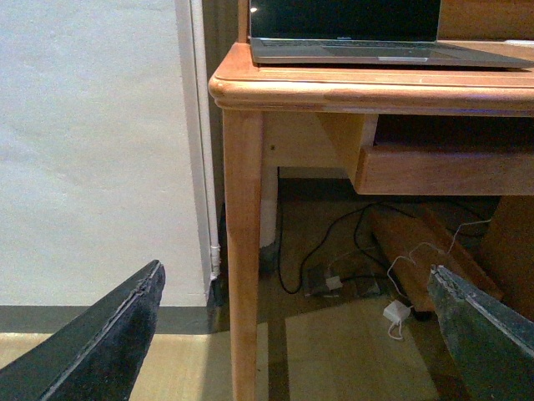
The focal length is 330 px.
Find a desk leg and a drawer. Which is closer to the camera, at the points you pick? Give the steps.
Desk leg: at (245, 251), depth ~ 39.6 cm
Drawer: at (441, 167), depth ~ 32.0 cm
Depths: 32.0 < 39.6
Closer to the camera: drawer
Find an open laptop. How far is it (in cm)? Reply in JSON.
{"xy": [366, 33], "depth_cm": 52.7}
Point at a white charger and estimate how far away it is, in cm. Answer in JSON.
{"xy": [395, 314], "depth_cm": 98.1}
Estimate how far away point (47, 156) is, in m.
0.636
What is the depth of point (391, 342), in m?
0.927
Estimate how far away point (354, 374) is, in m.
0.843
